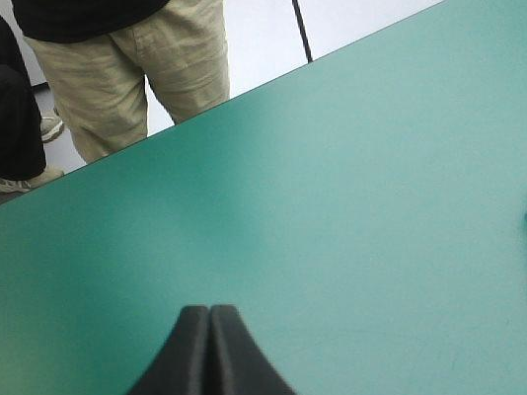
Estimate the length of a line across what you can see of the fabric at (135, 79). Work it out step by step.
Actual size: about 35.7 cm
Edges: (55, 101), (226, 55)
Apparent size = sqrt((226 - 55)^2 + (101 - 55)^2) = 177 px
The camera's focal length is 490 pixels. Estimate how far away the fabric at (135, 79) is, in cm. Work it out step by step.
Depth = focal length * actual size / apparent size = 490 * 35.7 / 177 = 98.8 cm
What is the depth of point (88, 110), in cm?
98.6
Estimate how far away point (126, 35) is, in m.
0.867
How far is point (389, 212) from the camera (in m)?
0.565
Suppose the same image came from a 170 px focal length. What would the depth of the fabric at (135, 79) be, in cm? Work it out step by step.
Depth = focal length * actual size / apparent size = 170 * 35.7 / 177 = 34.3 cm
